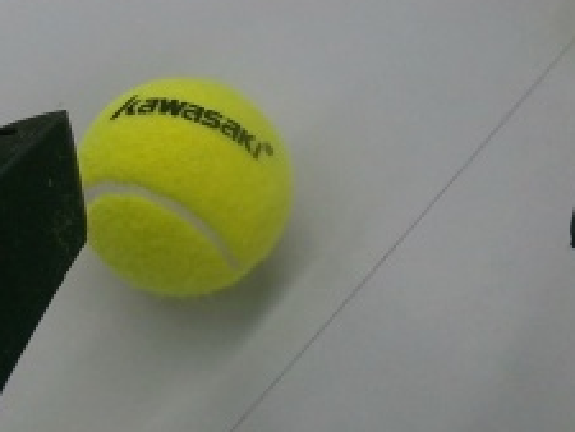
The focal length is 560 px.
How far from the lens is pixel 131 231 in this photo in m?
0.14

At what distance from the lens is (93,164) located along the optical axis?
146 millimetres

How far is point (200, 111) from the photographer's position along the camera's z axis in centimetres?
14.8

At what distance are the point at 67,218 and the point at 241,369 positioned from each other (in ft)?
0.34

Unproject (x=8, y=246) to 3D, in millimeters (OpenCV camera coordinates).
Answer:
(-37, 4, 75)

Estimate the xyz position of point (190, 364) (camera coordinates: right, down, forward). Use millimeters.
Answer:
(-31, 47, 180)

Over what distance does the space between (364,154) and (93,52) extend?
0.12m

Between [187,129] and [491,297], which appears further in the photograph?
[491,297]

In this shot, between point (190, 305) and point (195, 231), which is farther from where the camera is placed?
point (190, 305)

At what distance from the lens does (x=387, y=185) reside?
211 mm

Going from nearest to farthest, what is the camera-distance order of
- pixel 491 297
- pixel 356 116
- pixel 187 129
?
pixel 187 129, pixel 491 297, pixel 356 116

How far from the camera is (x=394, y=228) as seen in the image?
0.670 feet

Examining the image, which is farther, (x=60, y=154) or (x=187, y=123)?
(x=187, y=123)

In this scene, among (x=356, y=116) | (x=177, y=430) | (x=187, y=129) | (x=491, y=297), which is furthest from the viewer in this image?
(x=356, y=116)

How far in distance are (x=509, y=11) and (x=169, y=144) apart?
7.48 inches

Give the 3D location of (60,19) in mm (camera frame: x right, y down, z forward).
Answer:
(-98, -85, 235)

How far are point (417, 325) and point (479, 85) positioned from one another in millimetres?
110

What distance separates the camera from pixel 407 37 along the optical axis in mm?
242

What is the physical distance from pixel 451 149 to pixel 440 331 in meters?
0.07

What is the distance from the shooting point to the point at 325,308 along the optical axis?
19.1cm

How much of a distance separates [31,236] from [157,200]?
0.202ft

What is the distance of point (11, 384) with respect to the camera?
175mm

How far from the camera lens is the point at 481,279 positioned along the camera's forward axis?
7.81 inches
